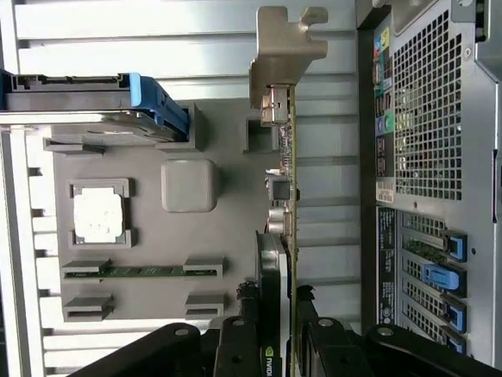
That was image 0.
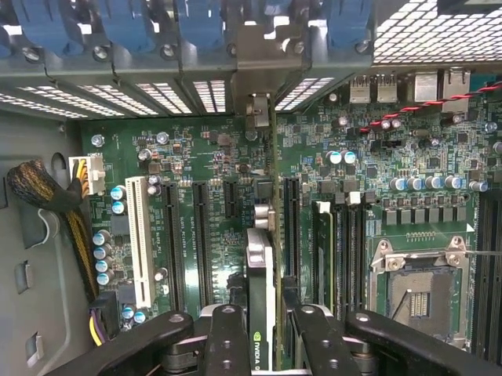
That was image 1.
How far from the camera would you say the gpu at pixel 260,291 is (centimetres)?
The gpu at pixel 260,291 is at a depth of 13.3 cm.
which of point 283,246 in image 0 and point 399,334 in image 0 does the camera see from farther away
Between point 283,246 in image 0 and point 399,334 in image 0, the one lying at greater depth is point 283,246 in image 0.
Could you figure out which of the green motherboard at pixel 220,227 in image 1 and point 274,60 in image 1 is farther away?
As for the green motherboard at pixel 220,227 in image 1 and point 274,60 in image 1, the farther away is the green motherboard at pixel 220,227 in image 1.
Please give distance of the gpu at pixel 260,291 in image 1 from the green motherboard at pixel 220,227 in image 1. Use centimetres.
Going straight from the gpu at pixel 260,291 in image 1 to the green motherboard at pixel 220,227 in image 1 covers 8.6 cm.
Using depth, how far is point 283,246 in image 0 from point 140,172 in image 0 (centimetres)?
The vector from point 283,246 in image 0 to point 140,172 in image 0 has a length of 21.5 cm.
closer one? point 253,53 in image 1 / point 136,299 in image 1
Out of point 253,53 in image 1 and point 136,299 in image 1, closest to the camera is point 253,53 in image 1.
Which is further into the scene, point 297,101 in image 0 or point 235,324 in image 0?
Of the pair point 297,101 in image 0 and point 235,324 in image 0, the one farther out is point 297,101 in image 0.
